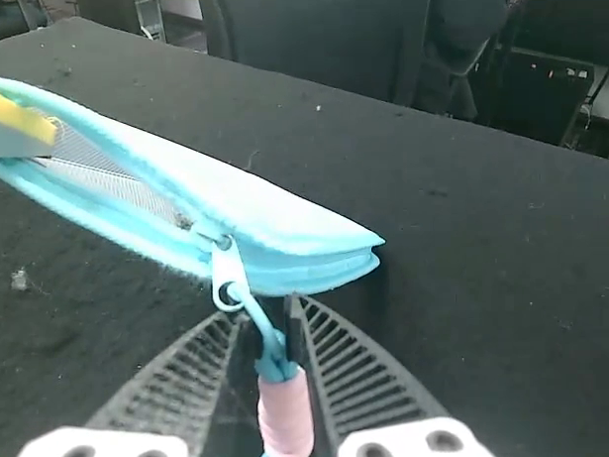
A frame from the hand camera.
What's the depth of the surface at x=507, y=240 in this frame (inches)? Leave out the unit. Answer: 12.6
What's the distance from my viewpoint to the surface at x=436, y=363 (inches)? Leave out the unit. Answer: 9.8
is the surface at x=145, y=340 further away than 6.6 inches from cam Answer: yes
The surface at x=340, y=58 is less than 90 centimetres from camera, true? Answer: yes
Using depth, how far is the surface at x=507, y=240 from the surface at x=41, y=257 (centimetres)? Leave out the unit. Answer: 32.1
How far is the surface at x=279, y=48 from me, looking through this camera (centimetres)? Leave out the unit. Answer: 70.6
